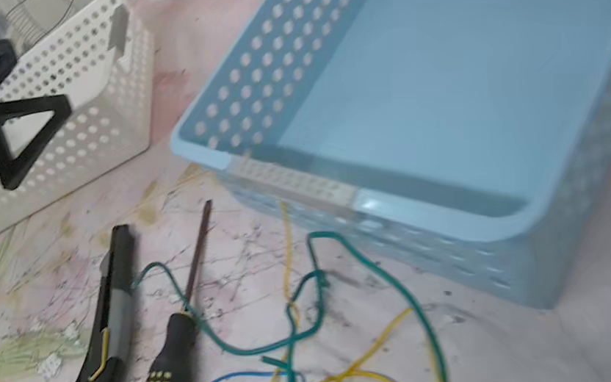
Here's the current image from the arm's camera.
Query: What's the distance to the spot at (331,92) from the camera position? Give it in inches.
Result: 15.8 inches
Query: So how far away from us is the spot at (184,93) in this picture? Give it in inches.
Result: 19.8 inches
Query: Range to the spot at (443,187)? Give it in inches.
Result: 12.5 inches
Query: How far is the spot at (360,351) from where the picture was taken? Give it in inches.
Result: 11.2 inches
